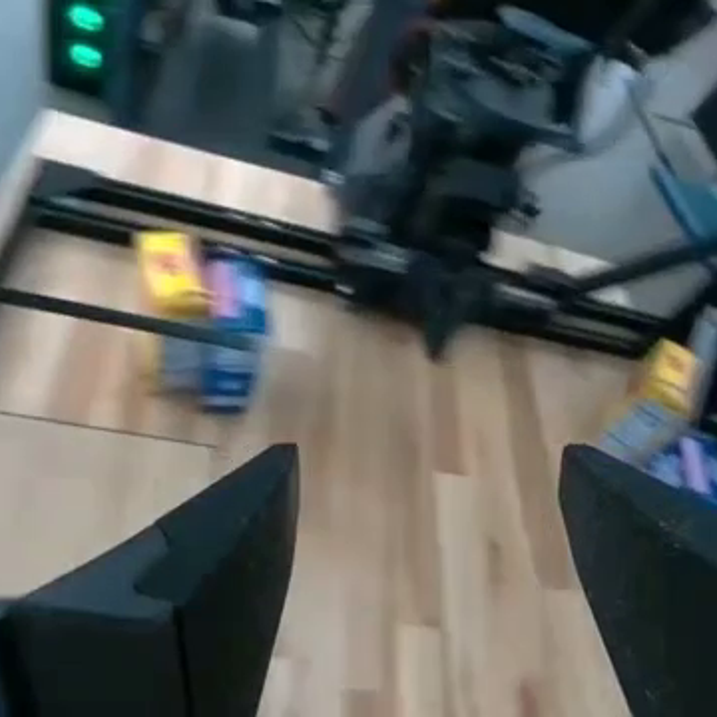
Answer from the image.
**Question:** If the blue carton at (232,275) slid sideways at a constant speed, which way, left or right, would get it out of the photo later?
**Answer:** right

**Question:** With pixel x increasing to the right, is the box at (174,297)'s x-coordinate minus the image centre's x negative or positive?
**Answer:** negative

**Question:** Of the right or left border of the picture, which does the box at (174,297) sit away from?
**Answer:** right

